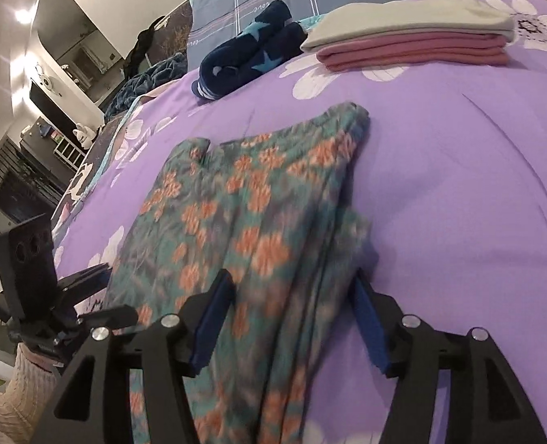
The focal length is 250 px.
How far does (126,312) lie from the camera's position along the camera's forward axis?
153 millimetres

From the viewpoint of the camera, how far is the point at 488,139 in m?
0.10

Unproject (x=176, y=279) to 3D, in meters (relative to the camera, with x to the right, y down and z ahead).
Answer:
(-0.066, 0.039, 0.158)

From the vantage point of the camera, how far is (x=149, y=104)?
0.74 m

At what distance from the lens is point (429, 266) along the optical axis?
8.7cm

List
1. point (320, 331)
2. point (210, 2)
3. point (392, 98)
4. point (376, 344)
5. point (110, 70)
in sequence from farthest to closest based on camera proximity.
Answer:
point (110, 70) > point (210, 2) > point (392, 98) > point (320, 331) > point (376, 344)

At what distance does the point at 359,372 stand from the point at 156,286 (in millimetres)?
147

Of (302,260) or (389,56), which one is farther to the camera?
(389,56)

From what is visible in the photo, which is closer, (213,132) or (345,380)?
(345,380)

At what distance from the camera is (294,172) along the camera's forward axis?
0.14 metres

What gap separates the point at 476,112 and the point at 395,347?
0.15 meters

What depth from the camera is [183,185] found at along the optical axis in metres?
0.23

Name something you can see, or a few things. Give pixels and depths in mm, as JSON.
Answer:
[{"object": "bed", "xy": [470, 180], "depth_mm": 93}, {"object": "flowery shorts", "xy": [247, 212], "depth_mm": 147}]

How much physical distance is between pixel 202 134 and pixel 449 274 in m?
0.32

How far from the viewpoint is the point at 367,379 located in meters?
0.08

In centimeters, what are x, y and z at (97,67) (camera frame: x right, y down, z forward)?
(-277.7, -231.3, 254.3)

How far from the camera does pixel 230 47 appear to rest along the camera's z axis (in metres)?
0.33

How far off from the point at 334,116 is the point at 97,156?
1.07m
